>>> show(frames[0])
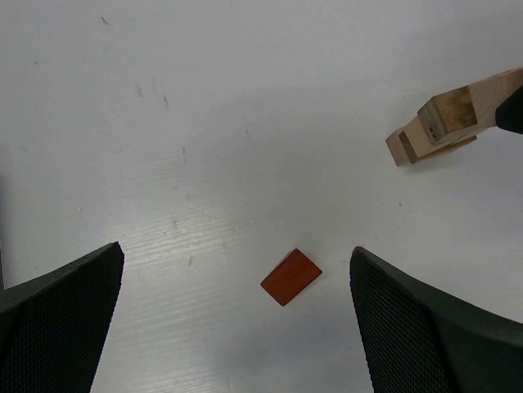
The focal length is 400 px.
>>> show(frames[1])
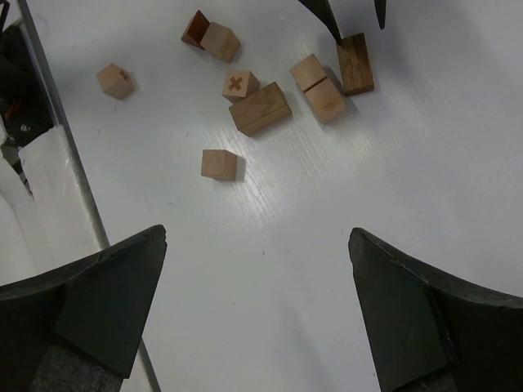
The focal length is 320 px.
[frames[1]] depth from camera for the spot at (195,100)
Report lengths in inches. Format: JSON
{"result_in": 16.0}
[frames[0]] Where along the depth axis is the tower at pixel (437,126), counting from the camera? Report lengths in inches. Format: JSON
{"result_in": 11.7}
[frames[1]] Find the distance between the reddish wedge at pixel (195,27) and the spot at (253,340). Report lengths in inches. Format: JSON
{"result_in": 14.5}
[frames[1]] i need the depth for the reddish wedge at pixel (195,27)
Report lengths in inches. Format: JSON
{"result_in": 14.9}
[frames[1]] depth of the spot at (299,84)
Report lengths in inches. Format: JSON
{"result_in": 13.1}
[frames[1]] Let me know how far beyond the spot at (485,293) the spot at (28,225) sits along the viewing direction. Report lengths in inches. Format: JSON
{"result_in": 16.4}
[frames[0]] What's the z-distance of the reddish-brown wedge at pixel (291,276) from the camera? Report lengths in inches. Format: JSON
{"result_in": 13.4}
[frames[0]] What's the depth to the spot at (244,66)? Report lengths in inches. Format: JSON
{"result_in": 15.7}
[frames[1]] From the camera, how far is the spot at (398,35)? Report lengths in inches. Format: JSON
{"result_in": 13.1}
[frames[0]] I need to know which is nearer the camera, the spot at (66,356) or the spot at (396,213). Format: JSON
{"result": "spot at (66,356)"}
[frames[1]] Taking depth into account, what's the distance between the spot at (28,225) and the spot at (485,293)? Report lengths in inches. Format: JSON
{"result_in": 23.3}
